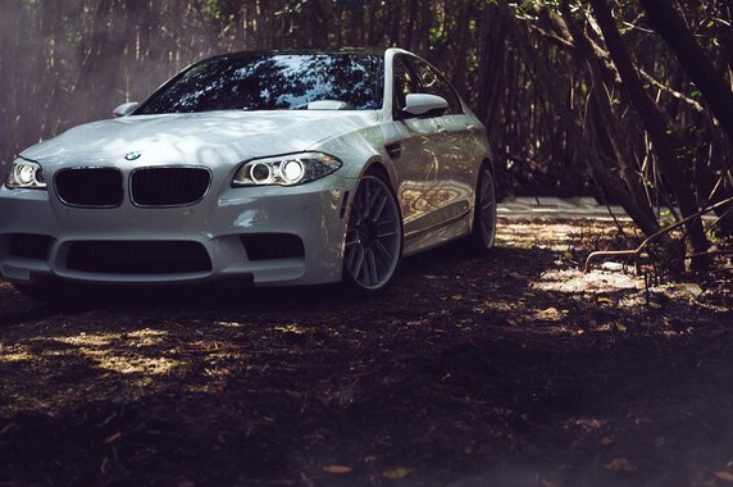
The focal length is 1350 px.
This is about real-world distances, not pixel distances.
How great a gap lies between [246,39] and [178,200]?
912cm

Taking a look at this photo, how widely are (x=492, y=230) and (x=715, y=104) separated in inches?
131

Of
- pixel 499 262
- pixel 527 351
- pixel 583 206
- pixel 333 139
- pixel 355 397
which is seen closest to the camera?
pixel 355 397

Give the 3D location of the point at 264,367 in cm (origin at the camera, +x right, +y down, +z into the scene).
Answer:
(-40, 48, 528)

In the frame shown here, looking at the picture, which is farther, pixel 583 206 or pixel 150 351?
pixel 583 206

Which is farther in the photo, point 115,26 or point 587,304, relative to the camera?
point 115,26

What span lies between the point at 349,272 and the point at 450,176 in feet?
5.58

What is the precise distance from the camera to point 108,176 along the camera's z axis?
6.63 m

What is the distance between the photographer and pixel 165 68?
16.3 meters

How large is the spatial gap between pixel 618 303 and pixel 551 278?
1.10 meters

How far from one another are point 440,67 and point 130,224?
338 inches

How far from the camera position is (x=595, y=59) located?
28.6ft

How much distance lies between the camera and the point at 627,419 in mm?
4455

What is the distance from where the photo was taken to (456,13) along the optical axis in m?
15.2

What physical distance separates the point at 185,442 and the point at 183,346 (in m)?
1.69

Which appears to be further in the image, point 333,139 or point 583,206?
point 583,206

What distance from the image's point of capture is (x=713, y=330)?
6299mm

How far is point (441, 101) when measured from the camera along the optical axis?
765cm

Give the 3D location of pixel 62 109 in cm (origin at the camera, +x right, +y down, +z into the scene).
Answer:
(-363, -160, 1612)

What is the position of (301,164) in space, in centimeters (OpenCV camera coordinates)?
(-32, -38, 658)

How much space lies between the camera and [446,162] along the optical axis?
8.30m

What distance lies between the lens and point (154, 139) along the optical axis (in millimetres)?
6787

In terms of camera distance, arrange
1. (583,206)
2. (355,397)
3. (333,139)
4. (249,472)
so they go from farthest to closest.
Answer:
(583,206), (333,139), (355,397), (249,472)
